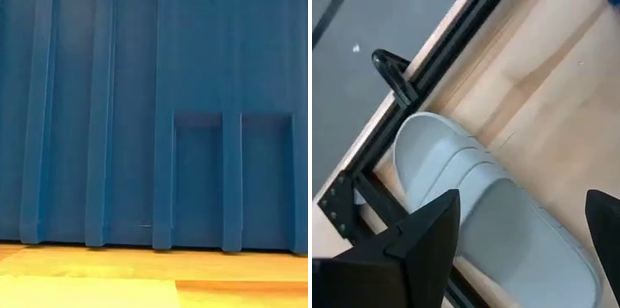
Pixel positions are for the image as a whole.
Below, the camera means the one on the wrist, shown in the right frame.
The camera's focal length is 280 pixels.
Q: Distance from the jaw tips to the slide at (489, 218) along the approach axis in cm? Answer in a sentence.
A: To be level with the slide at (489, 218), the gripper must still advance 14.4 centimeters.
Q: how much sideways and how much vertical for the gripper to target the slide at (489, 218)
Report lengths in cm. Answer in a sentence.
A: The end effector points straight at the slide at (489, 218) after shifting 2.5 centimeters to the left and 9.8 centimeters down.
